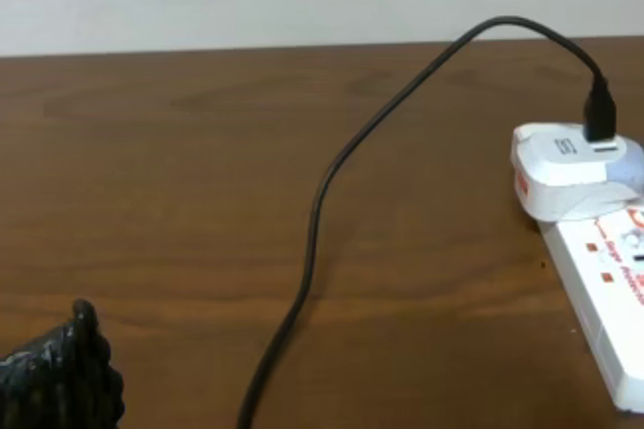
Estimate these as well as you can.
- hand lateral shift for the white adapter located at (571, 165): right: 0.081 m
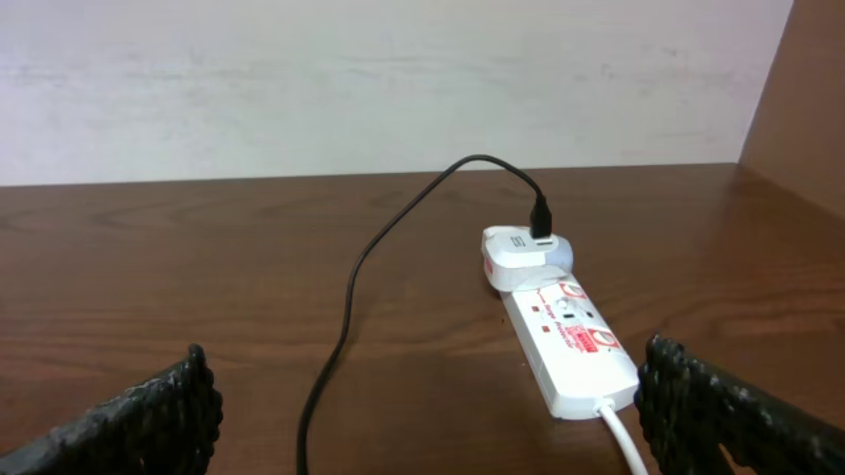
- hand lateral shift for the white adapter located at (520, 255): right: 0.080 m
